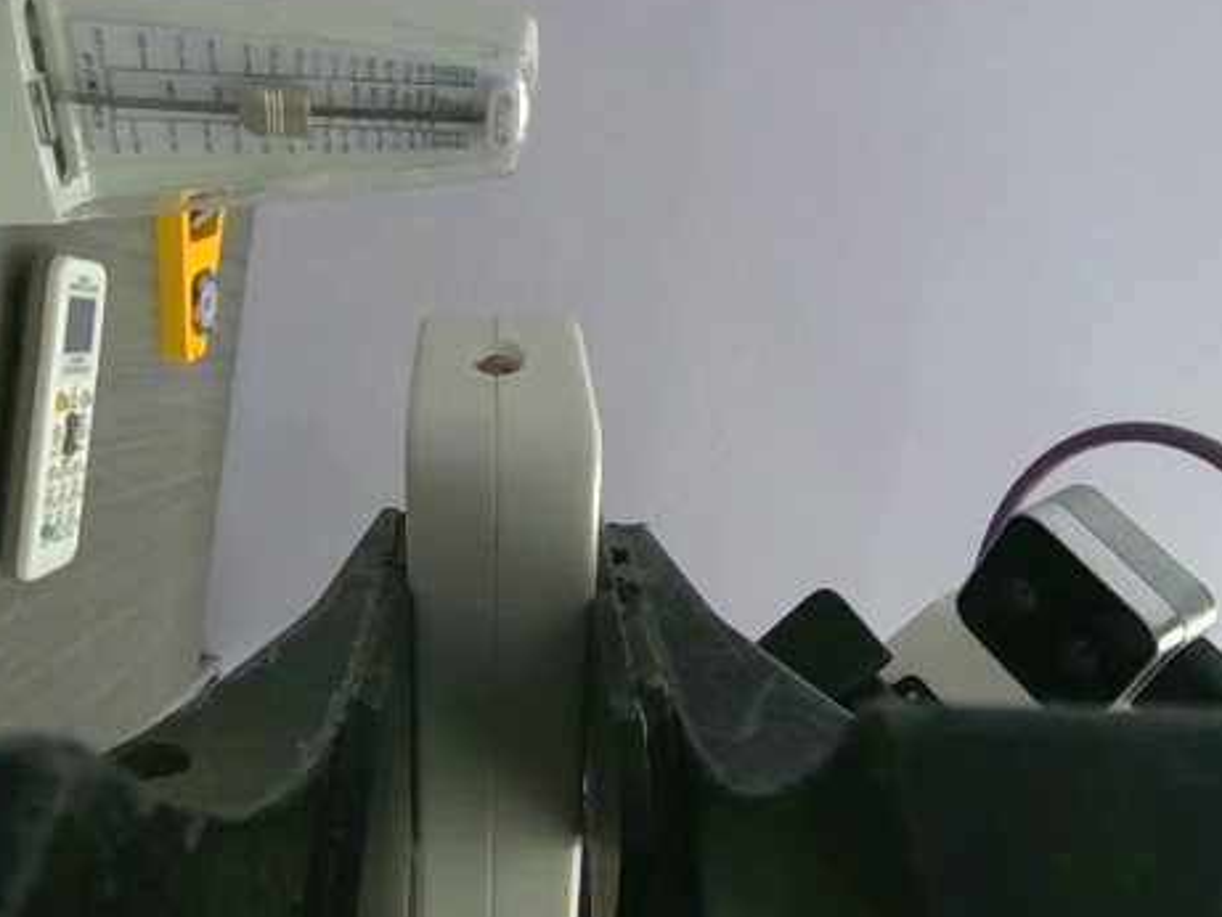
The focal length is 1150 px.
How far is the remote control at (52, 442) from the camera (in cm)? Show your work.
True span ≈ 12.9 cm
Endpoints: (38, 575), (72, 259)
Span in pixels = sqrt((72 - 38)^2 + (575 - 259)^2) = 318 px
Depth = focal length * true span / span in pixels = 1150 * 12.9 / 318 = 46.7 cm
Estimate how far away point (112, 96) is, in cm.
32.1
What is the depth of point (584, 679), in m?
0.128
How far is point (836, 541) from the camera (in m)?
0.873
